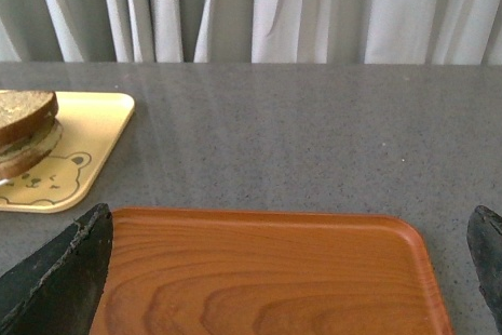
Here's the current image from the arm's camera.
> offset fingertips→the brown wooden tray at (213, 293), gripper frame, all three axes
1.7 inches to the left, 8.9 inches down and 6.1 inches forward
